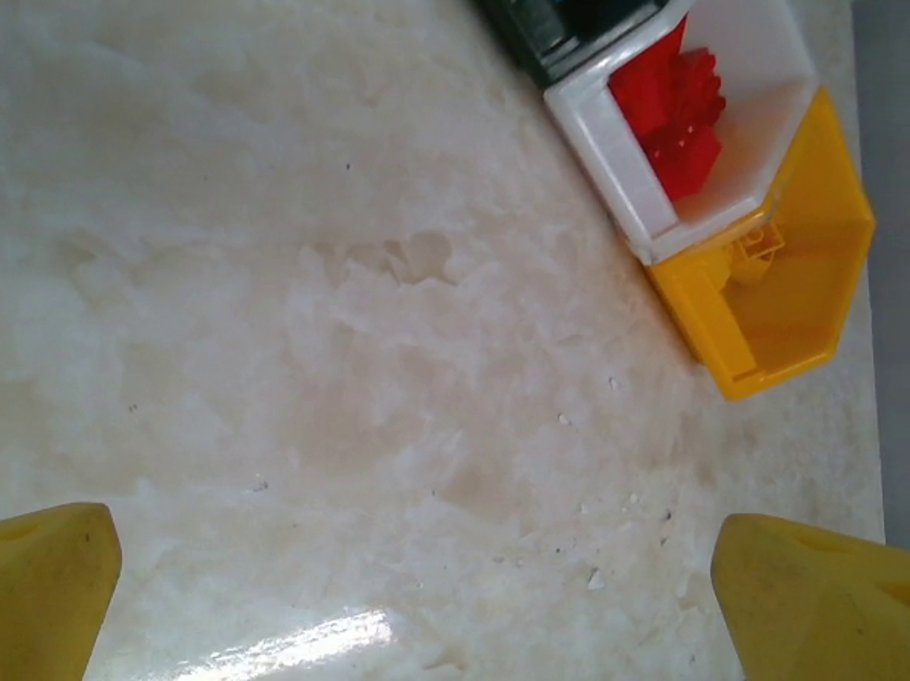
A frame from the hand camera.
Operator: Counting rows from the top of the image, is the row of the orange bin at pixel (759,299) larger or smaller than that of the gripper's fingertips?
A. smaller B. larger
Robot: A
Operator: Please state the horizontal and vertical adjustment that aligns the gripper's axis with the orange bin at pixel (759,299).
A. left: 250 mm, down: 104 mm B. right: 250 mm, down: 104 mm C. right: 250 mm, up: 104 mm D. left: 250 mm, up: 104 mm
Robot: B
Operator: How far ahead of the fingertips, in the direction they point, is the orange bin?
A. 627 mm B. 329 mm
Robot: B
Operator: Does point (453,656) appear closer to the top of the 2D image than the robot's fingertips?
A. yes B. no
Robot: B
